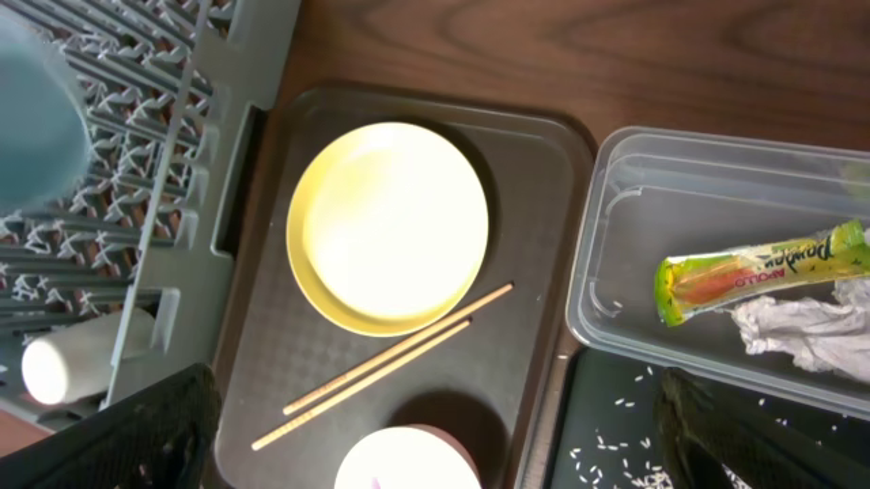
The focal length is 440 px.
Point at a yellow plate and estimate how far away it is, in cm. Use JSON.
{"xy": [388, 218], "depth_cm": 40.1}
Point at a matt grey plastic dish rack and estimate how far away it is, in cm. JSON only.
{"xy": [167, 67], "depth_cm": 46.1}
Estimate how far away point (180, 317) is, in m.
0.40
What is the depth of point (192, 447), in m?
0.08
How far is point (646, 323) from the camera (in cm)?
33.3
